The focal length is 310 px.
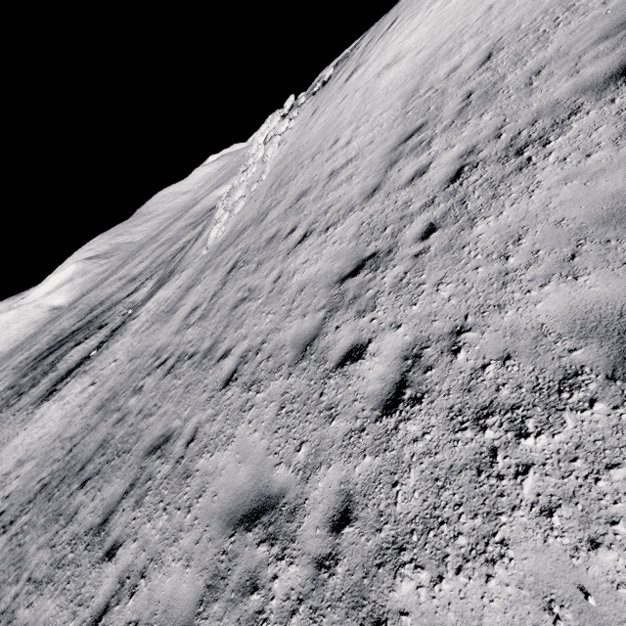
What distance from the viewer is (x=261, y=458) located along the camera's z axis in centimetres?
458

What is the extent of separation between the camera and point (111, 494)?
7246 mm

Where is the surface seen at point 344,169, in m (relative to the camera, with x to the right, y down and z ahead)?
(0.94, -4.24, 9.26)

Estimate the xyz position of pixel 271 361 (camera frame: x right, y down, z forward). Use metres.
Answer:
(-0.80, 0.93, 5.99)

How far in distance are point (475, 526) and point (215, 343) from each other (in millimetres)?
7252

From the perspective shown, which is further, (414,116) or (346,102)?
(346,102)

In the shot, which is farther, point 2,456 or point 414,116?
point 2,456

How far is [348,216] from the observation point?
7.37m

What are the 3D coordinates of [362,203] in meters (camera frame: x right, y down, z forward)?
(1.15, -2.53, 7.27)

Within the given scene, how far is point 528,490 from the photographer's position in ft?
7.79

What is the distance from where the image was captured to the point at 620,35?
15.5 feet

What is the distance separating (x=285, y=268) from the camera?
8133 millimetres

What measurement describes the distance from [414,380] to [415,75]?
1003 cm

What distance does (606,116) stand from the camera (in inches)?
157

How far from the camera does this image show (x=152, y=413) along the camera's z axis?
862cm

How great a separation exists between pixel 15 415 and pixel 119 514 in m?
28.8

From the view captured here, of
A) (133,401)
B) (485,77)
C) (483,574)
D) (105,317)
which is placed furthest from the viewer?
(105,317)

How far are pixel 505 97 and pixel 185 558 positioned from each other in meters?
9.37

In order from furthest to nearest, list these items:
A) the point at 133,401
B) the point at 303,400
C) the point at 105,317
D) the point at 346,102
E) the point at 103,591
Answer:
the point at 105,317 → the point at 346,102 → the point at 133,401 → the point at 103,591 → the point at 303,400

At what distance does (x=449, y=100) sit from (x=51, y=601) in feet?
44.6

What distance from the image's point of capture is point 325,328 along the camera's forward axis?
5.43m

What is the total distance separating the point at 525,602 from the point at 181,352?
9.83 metres

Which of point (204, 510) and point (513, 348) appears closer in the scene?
point (513, 348)
